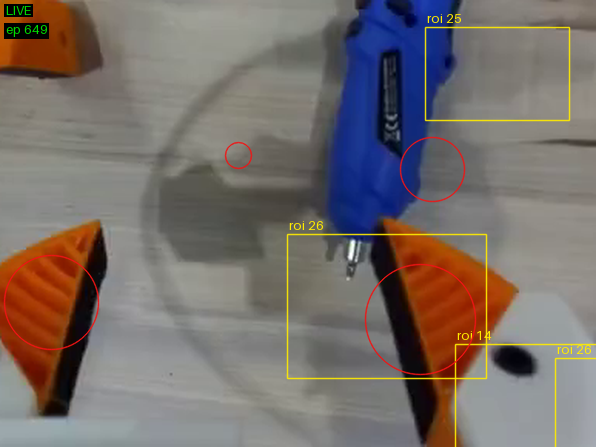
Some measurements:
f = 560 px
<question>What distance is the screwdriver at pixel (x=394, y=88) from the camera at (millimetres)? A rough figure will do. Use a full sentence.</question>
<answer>The distance from the camera to the screwdriver at pixel (x=394, y=88) is 274 mm.</answer>
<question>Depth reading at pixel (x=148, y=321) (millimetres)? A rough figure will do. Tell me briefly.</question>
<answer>Looking through the camera, pixel (x=148, y=321) is about 341 mm away.</answer>
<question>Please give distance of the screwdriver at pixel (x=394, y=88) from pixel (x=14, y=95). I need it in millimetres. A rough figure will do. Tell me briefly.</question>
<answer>Straight-line distance, the screwdriver at pixel (x=394, y=88) to pixel (x=14, y=95): 213 mm.</answer>
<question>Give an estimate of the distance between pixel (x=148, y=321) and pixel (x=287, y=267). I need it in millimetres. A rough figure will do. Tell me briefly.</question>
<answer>Between pixel (x=148, y=321) and pixel (x=287, y=267), the distance is 92 mm.</answer>
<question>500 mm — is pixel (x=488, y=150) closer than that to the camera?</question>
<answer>Yes</answer>
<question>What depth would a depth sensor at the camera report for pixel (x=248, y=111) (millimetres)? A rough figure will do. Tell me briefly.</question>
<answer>Pixel (x=248, y=111) is at a depth of 316 mm.</answer>
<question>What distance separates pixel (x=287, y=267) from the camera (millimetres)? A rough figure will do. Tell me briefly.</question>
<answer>The distance from the camera to pixel (x=287, y=267) is 336 mm.</answer>
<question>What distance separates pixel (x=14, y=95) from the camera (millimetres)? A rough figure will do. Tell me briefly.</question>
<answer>Pixel (x=14, y=95) lies at roughly 309 mm from the camera.</answer>
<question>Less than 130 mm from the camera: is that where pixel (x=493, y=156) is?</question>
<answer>No</answer>
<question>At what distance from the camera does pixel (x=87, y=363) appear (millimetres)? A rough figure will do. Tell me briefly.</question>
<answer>The depth at pixel (x=87, y=363) is 346 mm.</answer>
